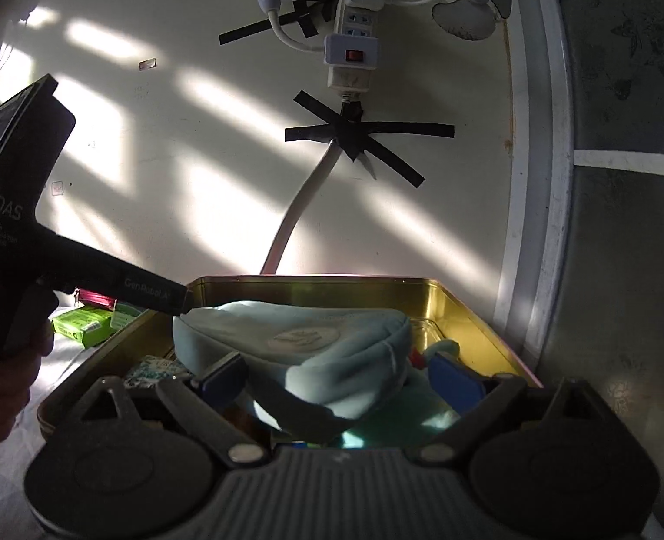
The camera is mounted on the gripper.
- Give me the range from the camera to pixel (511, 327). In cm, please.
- 45 cm.
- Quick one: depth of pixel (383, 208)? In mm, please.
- It's roughly 434 mm from the lens.
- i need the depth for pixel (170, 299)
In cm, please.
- It's 16 cm away.
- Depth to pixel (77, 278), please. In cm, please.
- 11 cm.
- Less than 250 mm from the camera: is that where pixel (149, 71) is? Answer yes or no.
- no
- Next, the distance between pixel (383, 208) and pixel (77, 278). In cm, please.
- 38 cm
